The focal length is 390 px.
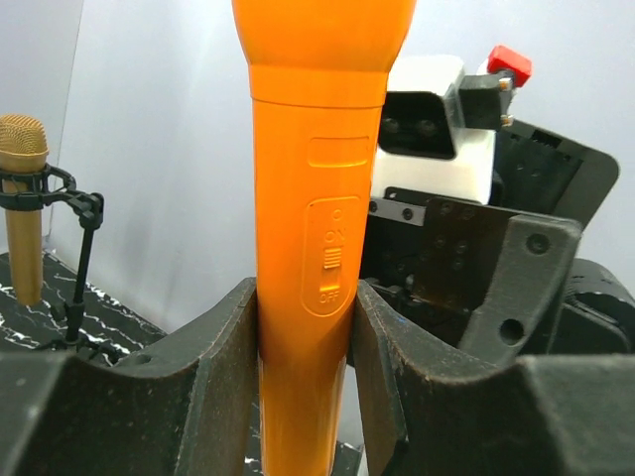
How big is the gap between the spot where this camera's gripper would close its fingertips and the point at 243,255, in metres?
0.496

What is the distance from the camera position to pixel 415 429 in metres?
0.061

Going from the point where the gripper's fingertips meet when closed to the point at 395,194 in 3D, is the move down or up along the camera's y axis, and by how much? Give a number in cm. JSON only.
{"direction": "up", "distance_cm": 4.1}

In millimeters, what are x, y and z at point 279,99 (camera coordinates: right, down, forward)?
(-7, -33, 90)

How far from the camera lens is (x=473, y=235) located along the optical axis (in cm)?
16.0

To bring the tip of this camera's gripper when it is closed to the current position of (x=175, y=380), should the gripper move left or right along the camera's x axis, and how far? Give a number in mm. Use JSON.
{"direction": "left", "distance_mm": 17}

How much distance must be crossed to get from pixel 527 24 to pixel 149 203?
1.965 ft

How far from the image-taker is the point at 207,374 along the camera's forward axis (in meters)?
0.068

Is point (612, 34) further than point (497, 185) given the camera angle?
Yes

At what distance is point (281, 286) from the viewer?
0.113m

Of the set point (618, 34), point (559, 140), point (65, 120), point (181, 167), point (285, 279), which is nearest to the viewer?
point (285, 279)

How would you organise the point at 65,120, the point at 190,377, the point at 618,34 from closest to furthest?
1. the point at 190,377
2. the point at 618,34
3. the point at 65,120

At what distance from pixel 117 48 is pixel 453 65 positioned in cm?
62.4

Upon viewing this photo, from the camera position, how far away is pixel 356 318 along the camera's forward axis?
12.2cm

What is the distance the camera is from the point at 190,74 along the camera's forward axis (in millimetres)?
578

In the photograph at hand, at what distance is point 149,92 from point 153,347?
0.628m

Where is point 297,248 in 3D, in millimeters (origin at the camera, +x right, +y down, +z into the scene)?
(-4, 2, 106)

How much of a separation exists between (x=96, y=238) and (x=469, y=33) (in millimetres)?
707

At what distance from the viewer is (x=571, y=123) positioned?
1.405 feet

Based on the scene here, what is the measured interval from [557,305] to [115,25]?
70.2cm

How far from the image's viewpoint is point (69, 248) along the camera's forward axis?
0.784 metres

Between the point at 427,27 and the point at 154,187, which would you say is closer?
the point at 427,27

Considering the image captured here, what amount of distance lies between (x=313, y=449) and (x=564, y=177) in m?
0.189

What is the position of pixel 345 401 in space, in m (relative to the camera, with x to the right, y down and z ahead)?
(0.062, 0.278, 0.673)

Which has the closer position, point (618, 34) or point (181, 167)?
point (618, 34)

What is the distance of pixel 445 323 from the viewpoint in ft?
0.570

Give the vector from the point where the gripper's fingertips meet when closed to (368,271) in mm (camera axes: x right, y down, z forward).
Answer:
(33, -2, 59)
